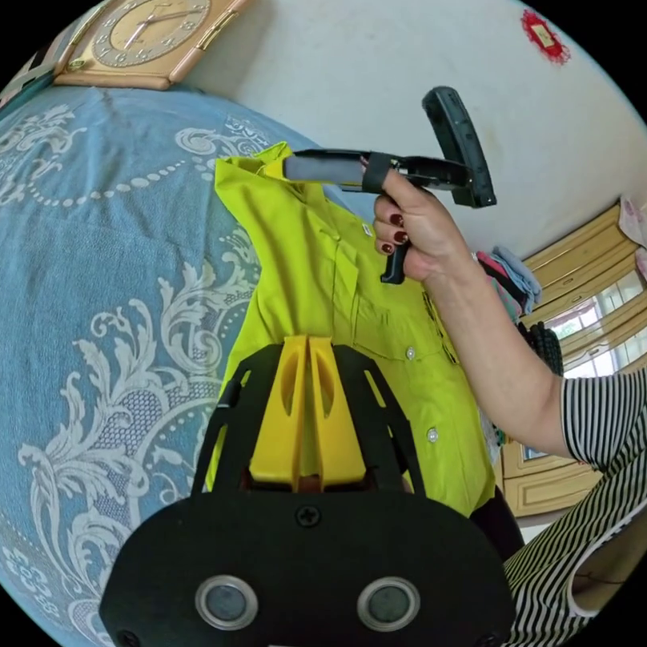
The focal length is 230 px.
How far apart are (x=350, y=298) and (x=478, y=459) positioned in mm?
533

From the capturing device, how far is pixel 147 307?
14.3cm

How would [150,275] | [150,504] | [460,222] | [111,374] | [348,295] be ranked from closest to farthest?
[150,504], [111,374], [150,275], [348,295], [460,222]

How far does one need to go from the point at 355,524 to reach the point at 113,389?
0.531 ft

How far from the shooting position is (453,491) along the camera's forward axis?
0.319 m

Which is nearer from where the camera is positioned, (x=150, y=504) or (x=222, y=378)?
(x=150, y=504)

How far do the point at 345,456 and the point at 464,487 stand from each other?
516mm

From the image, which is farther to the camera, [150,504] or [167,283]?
[167,283]

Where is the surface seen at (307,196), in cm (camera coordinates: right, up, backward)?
(-2.5, 21.7, -35.2)

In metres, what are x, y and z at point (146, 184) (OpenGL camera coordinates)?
(-0.196, 0.166, -0.181)

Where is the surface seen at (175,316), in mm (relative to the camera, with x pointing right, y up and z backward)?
(-118, 8, -157)

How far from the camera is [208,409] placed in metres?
0.145

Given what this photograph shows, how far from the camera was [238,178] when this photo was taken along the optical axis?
24.2 cm

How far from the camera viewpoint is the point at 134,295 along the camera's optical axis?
0.456ft

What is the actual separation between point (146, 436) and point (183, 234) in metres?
0.188

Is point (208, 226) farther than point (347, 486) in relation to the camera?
Yes

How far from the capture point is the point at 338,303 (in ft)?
0.958

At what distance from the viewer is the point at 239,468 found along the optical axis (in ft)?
0.185

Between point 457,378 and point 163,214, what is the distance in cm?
64.3

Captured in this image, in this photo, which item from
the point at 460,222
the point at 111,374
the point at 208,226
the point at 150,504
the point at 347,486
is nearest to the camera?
the point at 347,486

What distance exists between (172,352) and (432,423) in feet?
1.308

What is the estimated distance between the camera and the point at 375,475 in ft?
0.190

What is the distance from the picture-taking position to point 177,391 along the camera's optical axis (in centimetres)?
13.5
